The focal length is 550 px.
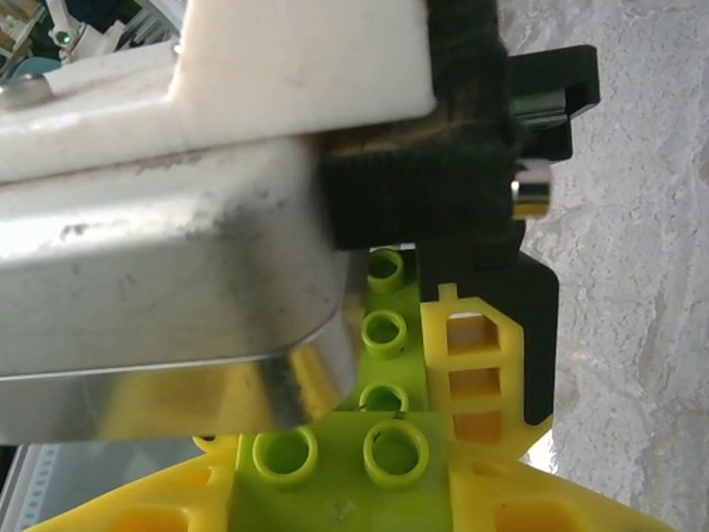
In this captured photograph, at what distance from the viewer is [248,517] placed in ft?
0.250

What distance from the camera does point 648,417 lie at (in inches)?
9.51

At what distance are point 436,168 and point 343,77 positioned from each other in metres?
0.010

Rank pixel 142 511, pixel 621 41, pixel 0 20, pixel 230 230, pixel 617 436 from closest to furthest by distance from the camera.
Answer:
1. pixel 230 230
2. pixel 142 511
3. pixel 617 436
4. pixel 621 41
5. pixel 0 20

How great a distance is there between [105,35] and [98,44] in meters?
0.034

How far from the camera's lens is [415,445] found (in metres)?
0.080

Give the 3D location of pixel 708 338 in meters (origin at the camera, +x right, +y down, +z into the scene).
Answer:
(0.153, 0.031, 0.241)

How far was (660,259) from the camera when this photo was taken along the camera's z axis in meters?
0.269

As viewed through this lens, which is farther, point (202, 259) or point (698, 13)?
point (698, 13)

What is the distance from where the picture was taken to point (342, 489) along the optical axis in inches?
3.07

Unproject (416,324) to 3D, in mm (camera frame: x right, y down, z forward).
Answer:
(13, 12, 115)

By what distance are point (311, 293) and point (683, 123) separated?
1.031 feet

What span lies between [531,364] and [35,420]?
8.9 cm

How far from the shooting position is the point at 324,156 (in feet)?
0.148

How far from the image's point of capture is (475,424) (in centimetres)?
12.0

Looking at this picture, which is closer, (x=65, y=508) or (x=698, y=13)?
(x=698, y=13)

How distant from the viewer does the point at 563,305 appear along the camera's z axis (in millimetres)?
290

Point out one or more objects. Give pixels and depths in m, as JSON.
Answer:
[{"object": "square lime-green four-stud brick", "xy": [338, 507], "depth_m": 0.077}]
